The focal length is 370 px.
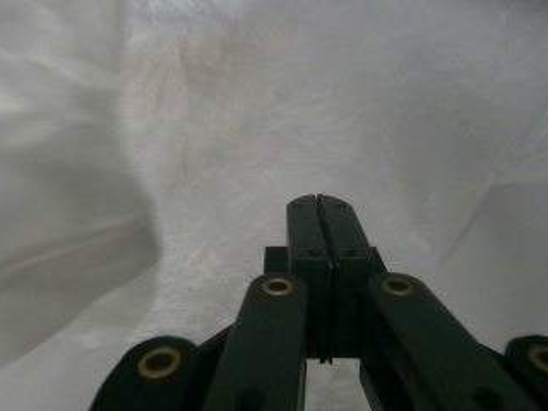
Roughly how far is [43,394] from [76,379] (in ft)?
0.037

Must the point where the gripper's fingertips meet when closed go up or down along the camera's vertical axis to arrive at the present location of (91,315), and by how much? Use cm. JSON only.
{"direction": "down", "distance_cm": 3.9}

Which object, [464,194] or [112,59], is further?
[112,59]

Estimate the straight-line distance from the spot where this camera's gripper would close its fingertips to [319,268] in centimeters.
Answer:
3.3

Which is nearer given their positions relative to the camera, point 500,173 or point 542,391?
point 542,391

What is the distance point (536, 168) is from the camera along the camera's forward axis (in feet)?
0.663

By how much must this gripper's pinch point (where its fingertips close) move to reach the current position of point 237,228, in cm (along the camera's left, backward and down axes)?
(2.9, -6.8, 0.4)

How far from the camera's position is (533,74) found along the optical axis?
0.835 ft

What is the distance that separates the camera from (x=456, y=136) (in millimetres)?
219

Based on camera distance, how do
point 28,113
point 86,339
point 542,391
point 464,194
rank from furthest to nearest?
point 28,113 > point 464,194 > point 86,339 > point 542,391

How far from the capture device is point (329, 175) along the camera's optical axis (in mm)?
201

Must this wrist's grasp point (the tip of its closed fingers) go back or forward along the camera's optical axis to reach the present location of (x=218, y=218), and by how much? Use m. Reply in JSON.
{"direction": "forward", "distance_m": 0.072}

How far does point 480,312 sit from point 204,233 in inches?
4.98

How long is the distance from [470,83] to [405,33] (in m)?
0.072

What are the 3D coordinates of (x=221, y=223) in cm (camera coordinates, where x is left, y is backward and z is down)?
(2.6, -18.3, 0.9)

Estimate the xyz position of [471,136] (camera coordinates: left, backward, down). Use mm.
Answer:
(-117, -218, -41)

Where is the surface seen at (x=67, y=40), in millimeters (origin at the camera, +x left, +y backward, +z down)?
(156, -279, -125)

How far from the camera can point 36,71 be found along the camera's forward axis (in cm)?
25.7

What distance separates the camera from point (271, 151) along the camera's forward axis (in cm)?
21.2

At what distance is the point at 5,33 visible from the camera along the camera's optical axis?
0.930 feet

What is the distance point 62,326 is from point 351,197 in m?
0.144

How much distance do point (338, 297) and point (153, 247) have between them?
0.392ft

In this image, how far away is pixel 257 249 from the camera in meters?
0.174

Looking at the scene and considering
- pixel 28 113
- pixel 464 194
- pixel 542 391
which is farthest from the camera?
pixel 28 113

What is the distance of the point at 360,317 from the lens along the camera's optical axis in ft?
0.254

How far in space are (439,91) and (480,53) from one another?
62 millimetres

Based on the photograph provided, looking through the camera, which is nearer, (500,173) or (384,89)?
(500,173)
